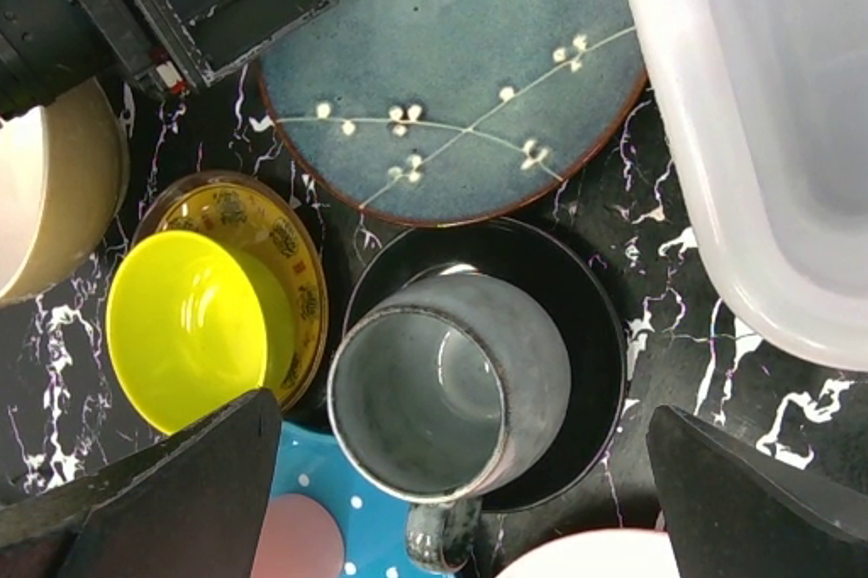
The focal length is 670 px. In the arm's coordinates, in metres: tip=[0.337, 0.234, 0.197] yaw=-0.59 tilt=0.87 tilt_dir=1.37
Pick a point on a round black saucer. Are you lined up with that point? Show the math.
Round black saucer: pixel (594, 375)
Spot straight below the gripper: (609, 343)
Gap right in the picture ≈ -0.007 m
Gap up in the picture ≈ -0.015 m
Picture right, in the arm's axes = (cos(yaw), sin(yaw)) = (cos(-0.59), sin(-0.59)) = (0.831, -0.556)
Picture up, in the arm's axes = (-sin(yaw), cos(yaw)) = (0.556, 0.831)
Move = gap right * picture right + gap up * picture up = -0.007 * (0.831, -0.556) + (-0.015) * (0.556, 0.831) = (-0.014, -0.009) m
New position = tip + move = (0.337, 0.234) + (-0.014, -0.009) = (0.323, 0.225) m
Length of the move = sqrt((-0.014)^2 + (-0.009)^2) = 0.017 m
Lined up (within 0.02 m)? 0.017 < 0.02, so yes
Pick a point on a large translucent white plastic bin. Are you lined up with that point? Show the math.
Large translucent white plastic bin: pixel (865, 121)
Spot straight below the gripper: (609, 343)
Gap right in the picture ≈ 0.099 m
Gap up in the picture ≈ 0.091 m
Picture right, in the arm's axes = (cos(yaw), sin(yaw)) = (cos(-0.59), sin(-0.59)) = (0.831, -0.556)
Picture up, in the arm's axes = (-sin(yaw), cos(yaw)) = (0.556, 0.831)
Move = gap right * picture right + gap up * picture up = 0.099 * (0.831, -0.556) + 0.091 * (0.556, 0.831) = (0.133, 0.021) m
New position = tip + move = (0.337, 0.234) + (0.133, 0.021) = (0.470, 0.255) m
Length of the move = sqrt(0.133^2 + 0.021^2) = 0.135 m
Lined up (within 0.02 m)? 0.135 >= 0.02, so no
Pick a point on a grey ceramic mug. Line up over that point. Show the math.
Grey ceramic mug: pixel (441, 383)
Spot straight below the gripper: (609, 343)
Gap right in the picture ≈ -0.089 m
Gap up in the picture ≈ -0.026 m
Picture right, in the arm's axes = (cos(yaw), sin(yaw)) = (cos(-0.59), sin(-0.59)) = (0.831, -0.556)
Picture up, in the arm's axes = (-sin(yaw), cos(yaw)) = (0.556, 0.831)
Move = gap right * picture right + gap up * picture up = -0.089 * (0.831, -0.556) + (-0.026) * (0.556, 0.831) = (-0.088, 0.028) m
New position = tip + move = (0.337, 0.234) + (-0.088, 0.028) = (0.249, 0.262) m
Length of the move = sqrt((-0.088)^2 + 0.028^2) = 0.092 m
Lined up before the move (within 0.02 m)? 0.092 >= 0.02, so no
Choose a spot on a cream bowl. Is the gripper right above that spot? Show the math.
Cream bowl: pixel (0, 239)
Spot straight below the gripper: (609, 343)
Gap right in the picture ≈ -0.379 m
Gap up in the picture ≈ 0.056 m
Picture right, in the arm's axes = (cos(yaw), sin(yaw)) = (cos(-0.59), sin(-0.59)) = (0.831, -0.556)
Picture up, in the arm's axes = (-sin(yaw), cos(yaw)) = (0.556, 0.831)
Move = gap right * picture right + gap up * picture up = -0.379 * (0.831, -0.556) + 0.056 * (0.556, 0.831) = (-0.284, 0.257) m
New position = tip + move = (0.337, 0.234) + (-0.284, 0.257) = (0.053, 0.491) m
Length of the move = sqrt((-0.284)^2 + 0.257^2) = 0.383 m
Lined up (within 0.02 m)? 0.383 >= 0.02, so no
